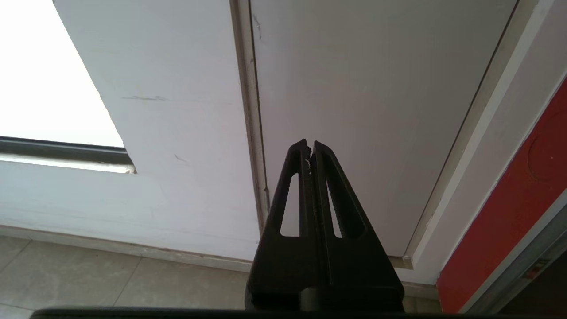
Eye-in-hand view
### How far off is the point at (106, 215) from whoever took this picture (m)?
roughly 1.198 m

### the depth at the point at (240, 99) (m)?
roughly 0.720 m

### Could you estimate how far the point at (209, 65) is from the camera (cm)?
roughly 67.3 cm

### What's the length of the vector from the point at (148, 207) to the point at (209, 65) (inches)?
roughly 26.3 in

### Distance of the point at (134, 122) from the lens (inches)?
roughly 32.6 in

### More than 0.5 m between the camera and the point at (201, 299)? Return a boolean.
true

